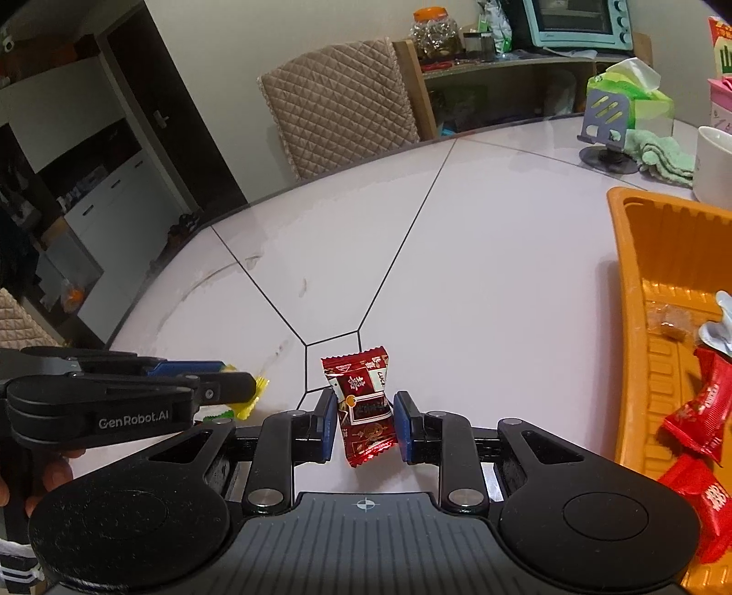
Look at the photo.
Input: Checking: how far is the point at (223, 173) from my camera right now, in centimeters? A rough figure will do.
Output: 262 cm
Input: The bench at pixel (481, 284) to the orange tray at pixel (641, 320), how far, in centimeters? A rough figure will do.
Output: 15 cm
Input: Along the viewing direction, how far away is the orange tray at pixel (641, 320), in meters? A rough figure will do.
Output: 0.12 m
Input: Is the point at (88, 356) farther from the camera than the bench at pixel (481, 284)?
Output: no
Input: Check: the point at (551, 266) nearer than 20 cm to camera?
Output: no
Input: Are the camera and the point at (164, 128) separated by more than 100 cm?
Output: yes
